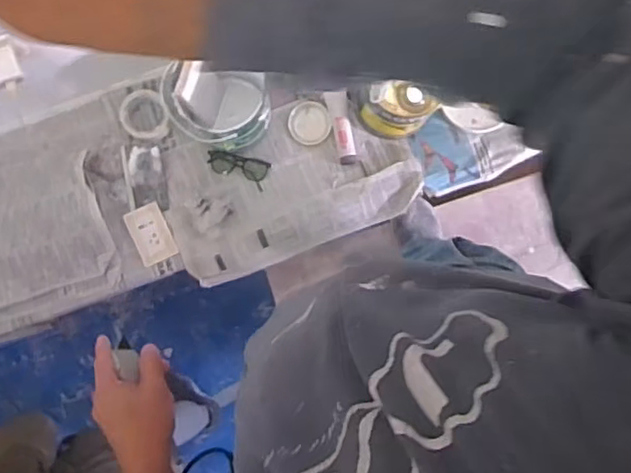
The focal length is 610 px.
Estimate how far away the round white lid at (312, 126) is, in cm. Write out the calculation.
Endpoints: (309, 100), (309, 146)
True size: about 10.2 cm
Apparent size = 146 - 100 = 46 px
Depth = focal length * true size / apparent size = 610 * 10.2 / 46 = 135.3 cm
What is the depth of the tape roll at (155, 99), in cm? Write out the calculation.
Endpoints: (118, 118), (169, 118)
True size: about 10.7 cm
Apparent size = 169 - 118 = 51 px
Depth = focal length * true size / apparent size = 610 * 10.7 / 51 = 128.0 cm
